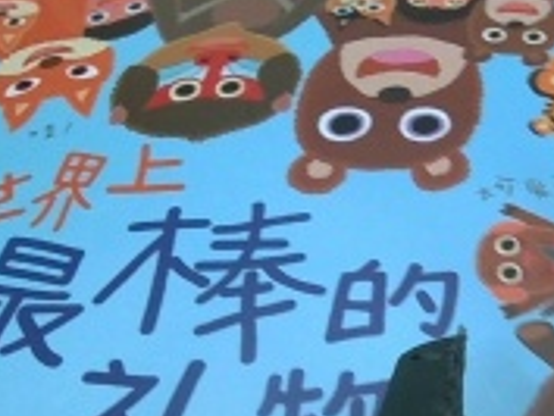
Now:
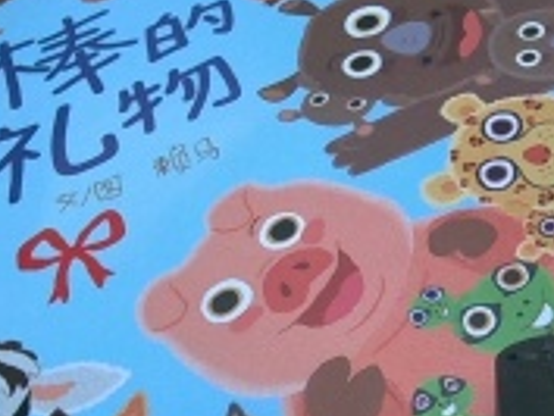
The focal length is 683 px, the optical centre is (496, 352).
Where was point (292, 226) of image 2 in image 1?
out of view
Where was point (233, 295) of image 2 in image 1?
out of view
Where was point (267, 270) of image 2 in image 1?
out of view
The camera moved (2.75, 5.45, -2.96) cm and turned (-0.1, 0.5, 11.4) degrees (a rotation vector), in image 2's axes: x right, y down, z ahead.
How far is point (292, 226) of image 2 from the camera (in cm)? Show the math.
In image 1: out of view, so can't triangulate
Estimated depth ≈ 12.9 cm
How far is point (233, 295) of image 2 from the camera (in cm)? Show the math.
In image 1: out of view, so can't triangulate
Estimated depth ≈ 12.1 cm
